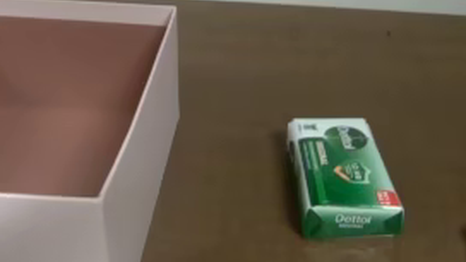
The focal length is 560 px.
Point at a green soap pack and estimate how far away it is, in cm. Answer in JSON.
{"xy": [350, 199], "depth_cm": 31.5}
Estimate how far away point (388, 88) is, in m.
0.475
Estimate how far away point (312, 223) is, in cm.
31.6
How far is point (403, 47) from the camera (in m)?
0.544
